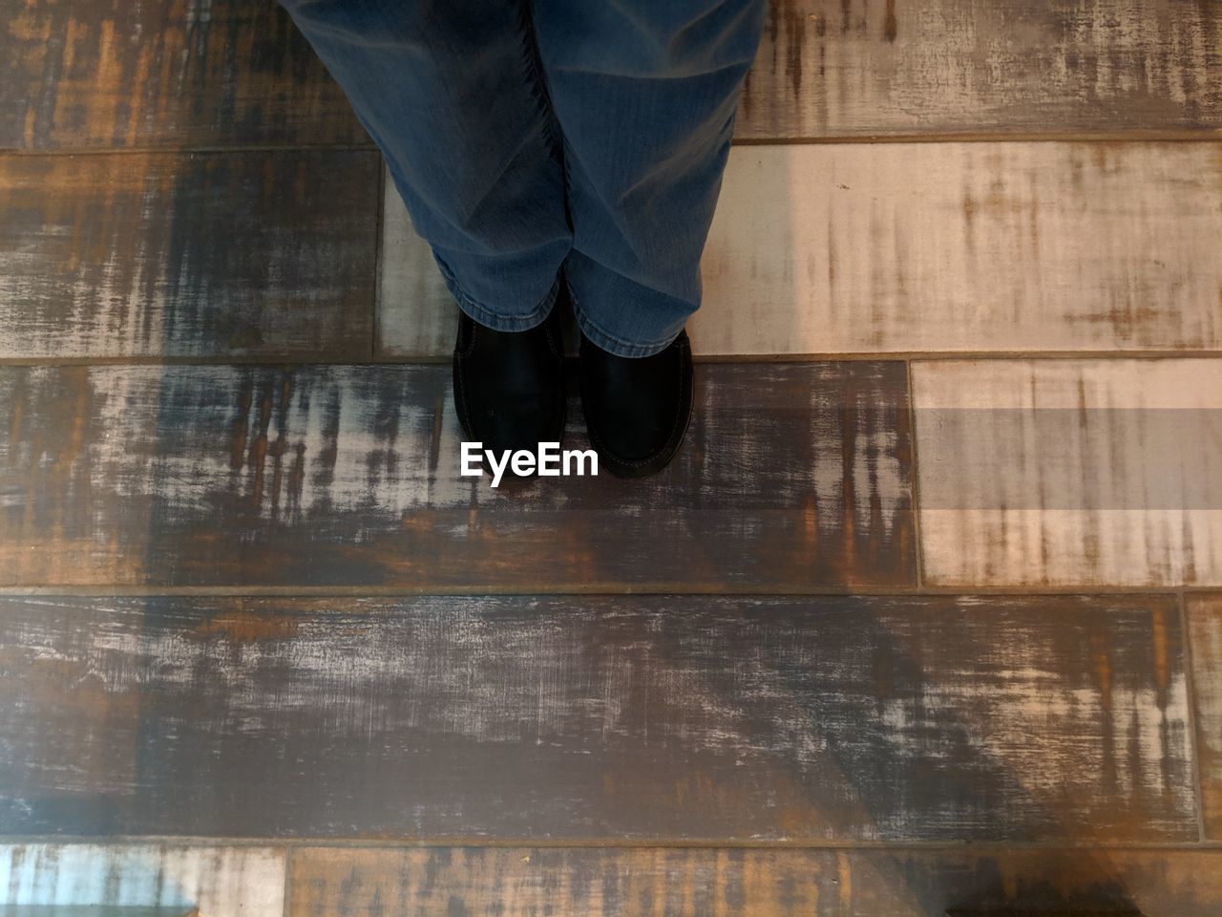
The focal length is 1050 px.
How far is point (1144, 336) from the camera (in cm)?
104.2
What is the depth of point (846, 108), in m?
1.085
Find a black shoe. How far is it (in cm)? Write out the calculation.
Location: (637, 406)
Edge pixels: (629, 477), (642, 357)
Span in the image = √((642 − 629)² + (477 − 357)²) = 121 px
True span ≈ 11.5 cm
Depth = focal length × true span ÷ span in the image = 1050 × 11.5 ÷ 121 = 99.8 cm
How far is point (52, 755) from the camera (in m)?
1.002
